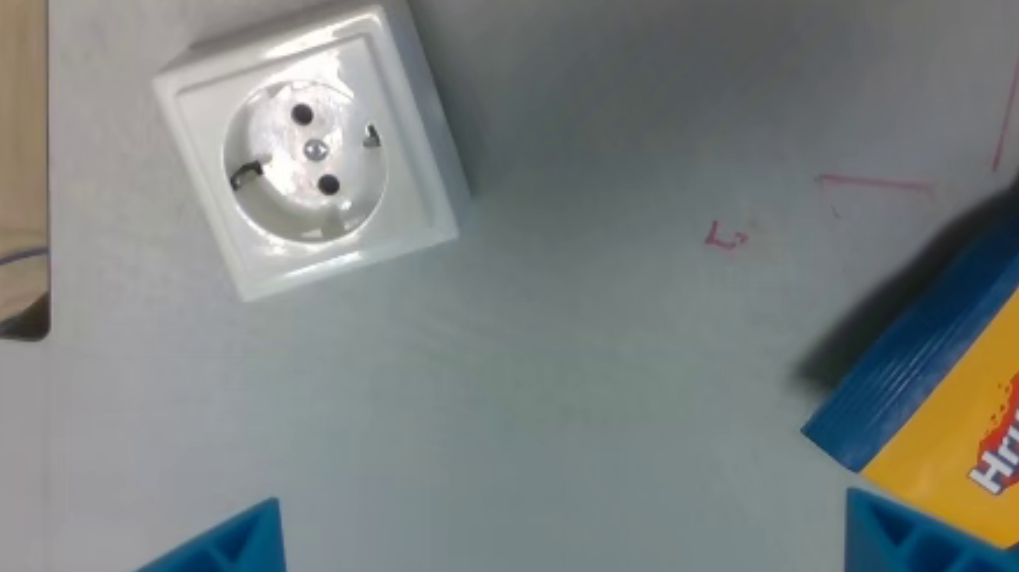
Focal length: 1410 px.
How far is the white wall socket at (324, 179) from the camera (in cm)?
34.6
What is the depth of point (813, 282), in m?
0.42
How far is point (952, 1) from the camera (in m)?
0.39
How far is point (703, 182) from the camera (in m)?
0.41
